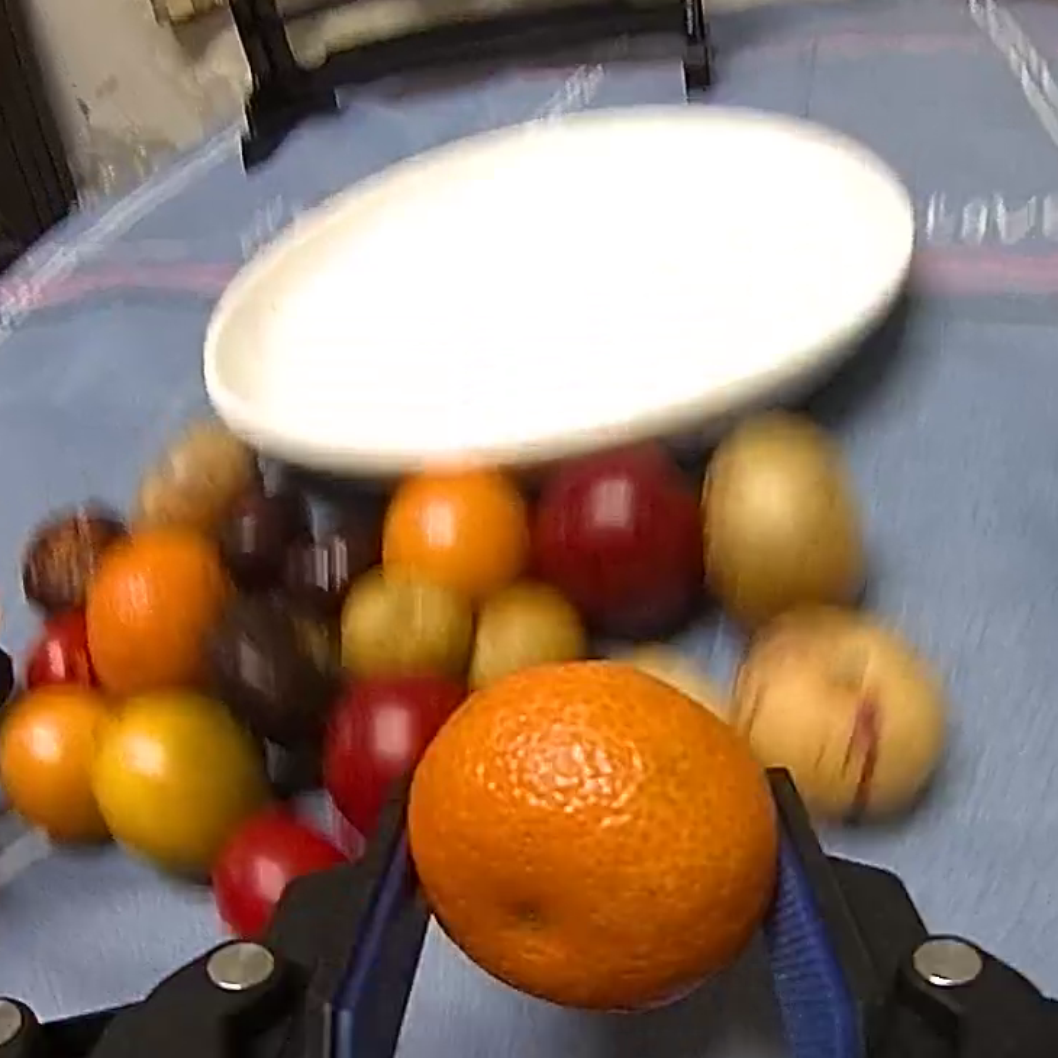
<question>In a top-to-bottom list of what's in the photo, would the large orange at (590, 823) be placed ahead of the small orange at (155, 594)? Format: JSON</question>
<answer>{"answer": "no"}</answer>
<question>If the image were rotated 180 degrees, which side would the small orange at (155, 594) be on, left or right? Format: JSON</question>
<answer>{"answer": "right"}</answer>
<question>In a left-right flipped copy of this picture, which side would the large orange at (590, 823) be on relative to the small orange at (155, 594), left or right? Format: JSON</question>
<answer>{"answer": "left"}</answer>
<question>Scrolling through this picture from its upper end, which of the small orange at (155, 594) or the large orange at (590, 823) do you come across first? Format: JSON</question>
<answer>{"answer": "the small orange"}</answer>
